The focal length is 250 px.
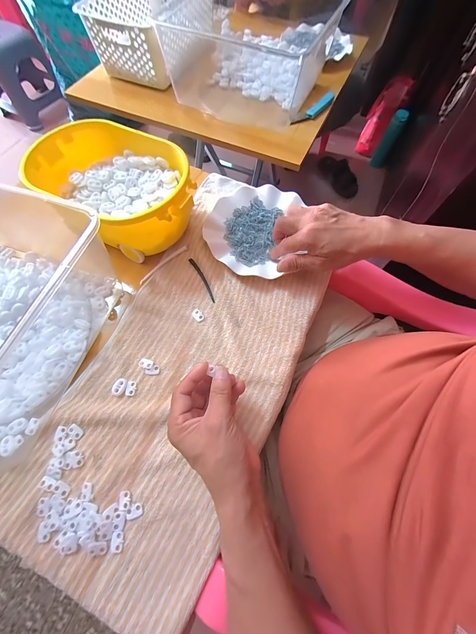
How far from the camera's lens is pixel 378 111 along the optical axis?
1.144m

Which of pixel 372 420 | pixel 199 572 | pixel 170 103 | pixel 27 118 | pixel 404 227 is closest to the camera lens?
pixel 372 420

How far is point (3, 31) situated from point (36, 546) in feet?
6.806

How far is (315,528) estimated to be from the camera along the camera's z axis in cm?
23.9

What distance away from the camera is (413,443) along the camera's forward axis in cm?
20.4

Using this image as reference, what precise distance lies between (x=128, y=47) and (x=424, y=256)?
0.727 metres

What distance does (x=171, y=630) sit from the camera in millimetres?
247

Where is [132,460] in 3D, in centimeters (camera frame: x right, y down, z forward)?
(-12.7, 17.1, 30.4)

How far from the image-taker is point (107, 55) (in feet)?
1.935

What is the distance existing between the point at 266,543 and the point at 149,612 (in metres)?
0.145

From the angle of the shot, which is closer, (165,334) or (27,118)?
(165,334)

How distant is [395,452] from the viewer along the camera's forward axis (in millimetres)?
208

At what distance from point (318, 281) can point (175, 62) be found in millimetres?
626

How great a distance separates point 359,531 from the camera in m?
0.202

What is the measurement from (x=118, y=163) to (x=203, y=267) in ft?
0.724

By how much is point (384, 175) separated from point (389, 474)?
1456mm

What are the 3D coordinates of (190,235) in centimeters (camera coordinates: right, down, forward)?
(-7.9, -13.8, 42.8)

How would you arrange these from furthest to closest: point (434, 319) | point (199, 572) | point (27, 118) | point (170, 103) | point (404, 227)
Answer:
point (27, 118), point (170, 103), point (434, 319), point (404, 227), point (199, 572)

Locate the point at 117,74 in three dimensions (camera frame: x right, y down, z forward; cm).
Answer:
(-29.2, -58.9, 61.7)

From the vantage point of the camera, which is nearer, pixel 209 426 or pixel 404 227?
pixel 209 426

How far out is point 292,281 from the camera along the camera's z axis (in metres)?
0.398

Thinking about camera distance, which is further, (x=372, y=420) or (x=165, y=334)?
(x=165, y=334)

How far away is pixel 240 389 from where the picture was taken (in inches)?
11.67
